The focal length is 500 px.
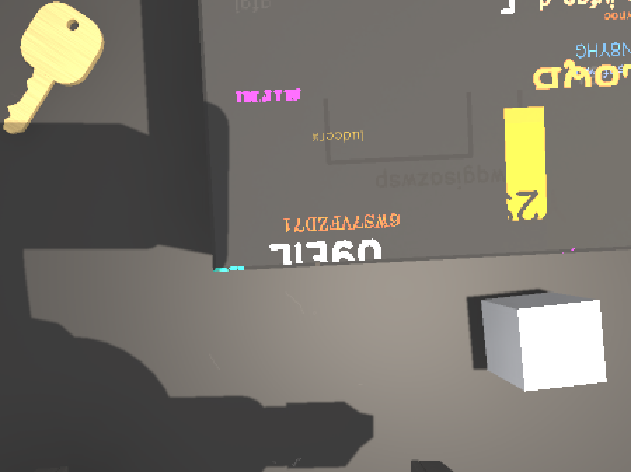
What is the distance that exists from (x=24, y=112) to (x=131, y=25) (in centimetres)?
4.8

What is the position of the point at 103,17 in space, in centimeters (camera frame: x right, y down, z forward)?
(-7.5, -7.6, 17.3)

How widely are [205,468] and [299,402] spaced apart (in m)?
0.042

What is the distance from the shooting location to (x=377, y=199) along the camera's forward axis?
10.4 centimetres

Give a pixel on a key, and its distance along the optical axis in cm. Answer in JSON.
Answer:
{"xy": [53, 58], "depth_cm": 16.8}

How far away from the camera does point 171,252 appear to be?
174mm

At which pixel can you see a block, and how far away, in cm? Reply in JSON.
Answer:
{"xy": [544, 341], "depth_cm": 16.2}

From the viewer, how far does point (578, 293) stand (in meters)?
0.191

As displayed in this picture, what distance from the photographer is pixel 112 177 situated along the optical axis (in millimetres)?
173

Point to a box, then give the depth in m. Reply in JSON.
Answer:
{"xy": [459, 91], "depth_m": 0.106}

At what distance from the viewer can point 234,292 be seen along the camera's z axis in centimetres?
17.7

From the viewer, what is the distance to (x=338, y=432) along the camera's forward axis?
0.180 meters

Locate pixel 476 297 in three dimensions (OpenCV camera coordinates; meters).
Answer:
(0.058, 0.023, 0.187)

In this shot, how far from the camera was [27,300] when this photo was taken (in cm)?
16.8

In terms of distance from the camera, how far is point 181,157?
17.5 cm
